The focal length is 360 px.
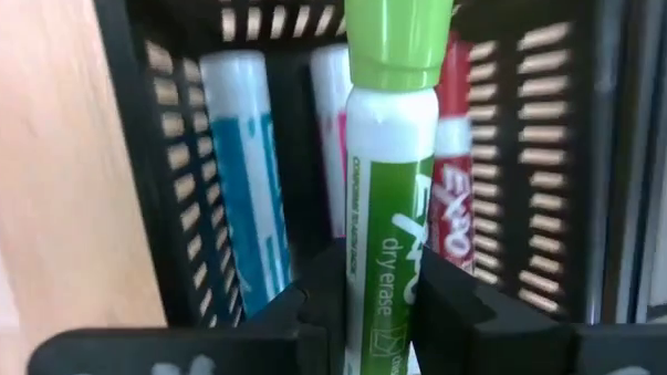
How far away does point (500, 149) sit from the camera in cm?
12.1

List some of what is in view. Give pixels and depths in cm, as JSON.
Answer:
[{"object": "green marker", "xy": [387, 208], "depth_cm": 6.4}, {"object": "black basket", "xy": [138, 153], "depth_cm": 6.5}]

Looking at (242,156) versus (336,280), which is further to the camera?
(242,156)

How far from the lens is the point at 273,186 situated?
4.13 inches

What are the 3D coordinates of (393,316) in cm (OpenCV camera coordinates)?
(1.3, 2.7, 7.5)

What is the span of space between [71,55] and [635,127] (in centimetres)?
20.7

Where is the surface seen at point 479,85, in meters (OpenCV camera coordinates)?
(0.051, -0.035, 0.123)

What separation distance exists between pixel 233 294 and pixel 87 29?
0.289 feet

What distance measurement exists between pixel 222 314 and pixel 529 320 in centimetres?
7.2

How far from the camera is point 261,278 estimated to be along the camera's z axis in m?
0.105

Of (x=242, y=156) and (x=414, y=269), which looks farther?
(x=242, y=156)

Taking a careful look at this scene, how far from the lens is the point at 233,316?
0.103 meters

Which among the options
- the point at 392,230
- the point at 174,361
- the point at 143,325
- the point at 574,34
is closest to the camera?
the point at 174,361

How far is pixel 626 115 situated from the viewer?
0.149 meters

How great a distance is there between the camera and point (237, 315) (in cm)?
10.5

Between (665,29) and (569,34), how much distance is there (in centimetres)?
8.6

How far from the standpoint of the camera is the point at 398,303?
74 millimetres

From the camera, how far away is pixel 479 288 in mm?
72
